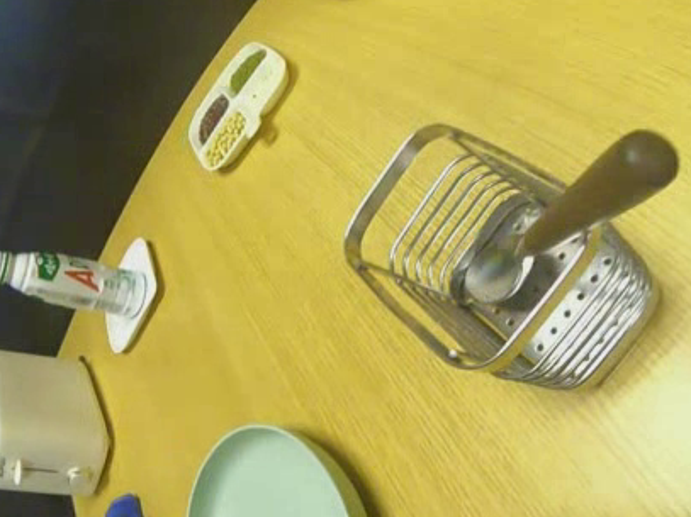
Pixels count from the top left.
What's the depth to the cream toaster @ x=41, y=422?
531 mm.
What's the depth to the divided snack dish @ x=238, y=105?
552 mm.
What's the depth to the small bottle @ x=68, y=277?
553 mm.
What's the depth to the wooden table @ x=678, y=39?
238 mm.
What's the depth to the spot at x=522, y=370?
196 mm.
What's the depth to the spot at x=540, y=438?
232 mm.
